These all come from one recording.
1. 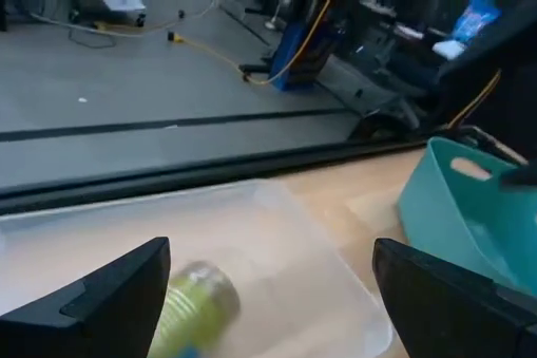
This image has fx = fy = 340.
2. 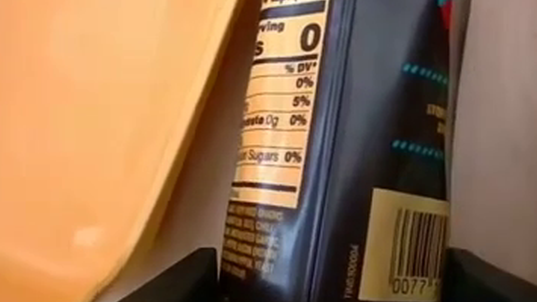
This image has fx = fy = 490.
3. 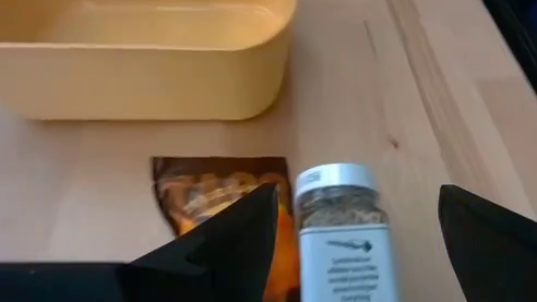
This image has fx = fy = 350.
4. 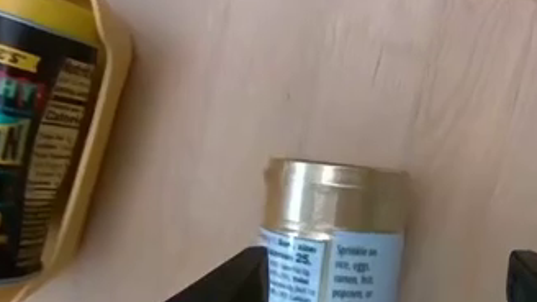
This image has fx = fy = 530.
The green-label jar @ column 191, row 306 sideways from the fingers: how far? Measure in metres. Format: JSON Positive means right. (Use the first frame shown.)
{"right_m": -0.032}
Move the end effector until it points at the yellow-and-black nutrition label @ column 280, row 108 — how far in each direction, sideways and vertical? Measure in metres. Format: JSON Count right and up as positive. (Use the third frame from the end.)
{"right_m": -0.009, "up_m": 0.038}
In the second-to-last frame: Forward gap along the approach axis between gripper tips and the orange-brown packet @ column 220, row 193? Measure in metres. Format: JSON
{"value_m": 0.077}
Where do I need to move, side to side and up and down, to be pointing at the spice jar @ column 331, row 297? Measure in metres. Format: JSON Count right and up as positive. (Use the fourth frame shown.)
{"right_m": -0.009, "up_m": -0.053}
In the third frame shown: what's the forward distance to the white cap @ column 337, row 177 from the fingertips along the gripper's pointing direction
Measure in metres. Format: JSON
{"value_m": 0.062}
